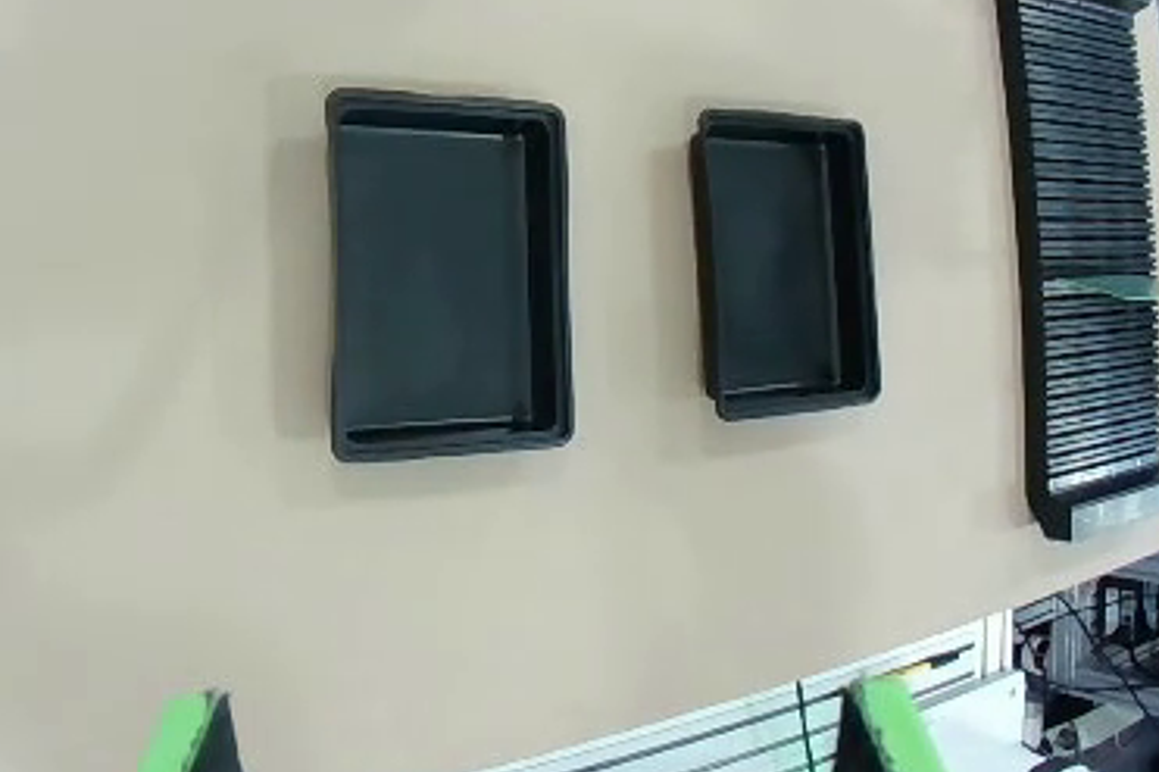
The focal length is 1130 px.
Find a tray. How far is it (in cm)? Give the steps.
Pixel: (451, 364)
Opposite edges: (337, 276), (565, 274)
Size in pixels = sqrt((565 - 337)**2 + (276 - 274)**2) = 228 px
True size ~ 12.6 cm
Depth = focal length * true size / size in pixels = 1130 * 12.6 / 228 = 62.4 cm
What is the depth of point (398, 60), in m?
0.601
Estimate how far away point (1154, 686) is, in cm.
193.6
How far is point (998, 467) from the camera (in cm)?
83.4
